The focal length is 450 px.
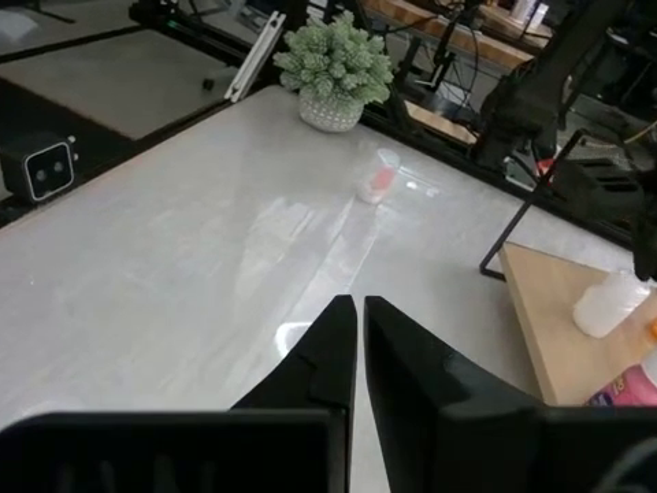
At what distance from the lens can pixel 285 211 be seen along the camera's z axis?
1.599ft

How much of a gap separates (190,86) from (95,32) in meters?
0.838

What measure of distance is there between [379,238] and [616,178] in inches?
9.78

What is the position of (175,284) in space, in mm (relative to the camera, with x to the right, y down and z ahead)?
(-128, 31, 372)

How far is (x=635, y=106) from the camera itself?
3.631m

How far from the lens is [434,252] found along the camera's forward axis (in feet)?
1.683

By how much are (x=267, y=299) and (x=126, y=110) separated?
2.204 meters

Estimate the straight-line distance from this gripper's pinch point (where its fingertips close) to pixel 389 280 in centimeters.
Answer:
34.9

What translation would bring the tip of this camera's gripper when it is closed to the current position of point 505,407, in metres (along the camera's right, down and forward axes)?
(0.013, 0.003, -0.052)

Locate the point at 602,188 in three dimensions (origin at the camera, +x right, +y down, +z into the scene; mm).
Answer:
(175, -37, 283)

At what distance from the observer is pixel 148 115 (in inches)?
88.36

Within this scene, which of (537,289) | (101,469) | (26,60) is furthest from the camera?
(26,60)

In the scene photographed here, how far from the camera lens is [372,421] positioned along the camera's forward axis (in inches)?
13.00

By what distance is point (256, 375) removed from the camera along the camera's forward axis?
1.087 ft

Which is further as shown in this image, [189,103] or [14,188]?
[189,103]

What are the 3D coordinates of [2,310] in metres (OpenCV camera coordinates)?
(-0.230, 0.045, 0.310)

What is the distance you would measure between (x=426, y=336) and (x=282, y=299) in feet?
1.044

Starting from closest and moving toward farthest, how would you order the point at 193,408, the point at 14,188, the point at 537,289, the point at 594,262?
the point at 193,408
the point at 14,188
the point at 537,289
the point at 594,262

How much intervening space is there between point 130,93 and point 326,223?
228.3 centimetres

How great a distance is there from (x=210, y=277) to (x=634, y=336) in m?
0.401

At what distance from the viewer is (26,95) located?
209.2cm

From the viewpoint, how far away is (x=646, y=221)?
11.93 inches

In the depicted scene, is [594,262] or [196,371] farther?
[594,262]

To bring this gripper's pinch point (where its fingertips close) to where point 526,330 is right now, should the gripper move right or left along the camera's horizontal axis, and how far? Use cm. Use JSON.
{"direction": "right", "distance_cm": 16.7}

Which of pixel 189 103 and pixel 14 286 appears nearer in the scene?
pixel 14 286

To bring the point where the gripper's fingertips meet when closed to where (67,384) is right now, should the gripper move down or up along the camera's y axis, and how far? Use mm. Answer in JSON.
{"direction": "down", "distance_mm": 71}

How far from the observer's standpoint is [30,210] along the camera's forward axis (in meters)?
0.382
